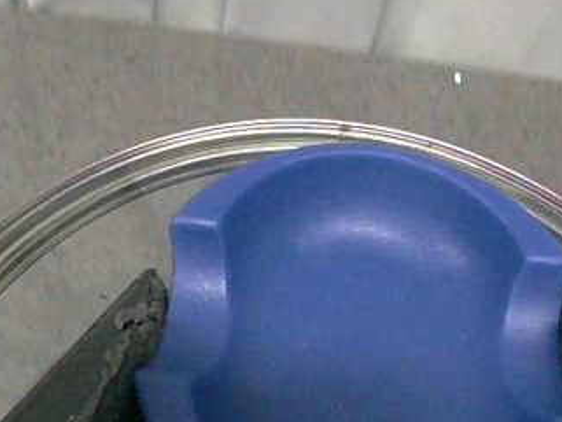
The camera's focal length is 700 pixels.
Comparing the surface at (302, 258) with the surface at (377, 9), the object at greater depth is the surface at (377, 9).
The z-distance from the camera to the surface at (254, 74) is 419 millimeters.
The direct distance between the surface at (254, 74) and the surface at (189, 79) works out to 40 millimeters.
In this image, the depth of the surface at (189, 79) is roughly 406 millimeters.
